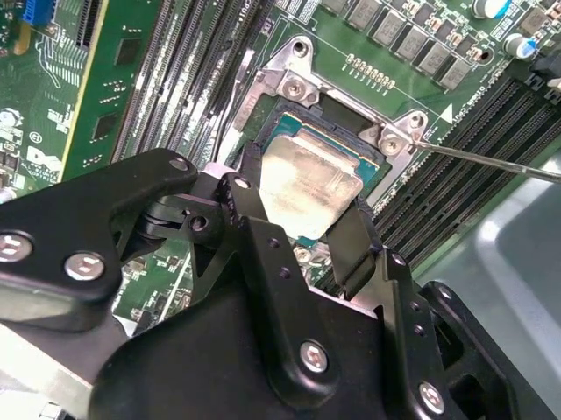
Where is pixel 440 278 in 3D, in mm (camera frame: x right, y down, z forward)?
(84, 37, 181)

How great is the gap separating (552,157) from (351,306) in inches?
4.91

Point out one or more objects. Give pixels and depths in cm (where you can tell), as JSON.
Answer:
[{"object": "thin locking lever", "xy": [491, 162]}, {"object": "cpu", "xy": [306, 186], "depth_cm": 14.3}]

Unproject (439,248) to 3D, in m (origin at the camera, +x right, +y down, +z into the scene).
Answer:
(0.083, 0.020, 0.179)

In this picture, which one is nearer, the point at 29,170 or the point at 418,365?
the point at 418,365

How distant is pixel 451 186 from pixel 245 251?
116 mm

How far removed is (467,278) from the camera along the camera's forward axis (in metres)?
0.167

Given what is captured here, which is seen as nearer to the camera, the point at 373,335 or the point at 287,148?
the point at 373,335

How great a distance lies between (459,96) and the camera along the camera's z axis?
0.137 metres

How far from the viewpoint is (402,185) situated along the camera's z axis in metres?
0.160

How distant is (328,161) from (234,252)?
0.063 meters

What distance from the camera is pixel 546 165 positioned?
15.1 centimetres

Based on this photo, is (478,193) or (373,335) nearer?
(373,335)

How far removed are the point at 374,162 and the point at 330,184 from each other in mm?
22

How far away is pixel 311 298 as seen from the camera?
7.6 centimetres

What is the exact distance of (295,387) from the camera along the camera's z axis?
0.187ft

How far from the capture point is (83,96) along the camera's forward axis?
0.349 feet

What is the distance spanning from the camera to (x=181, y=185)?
0.327 feet
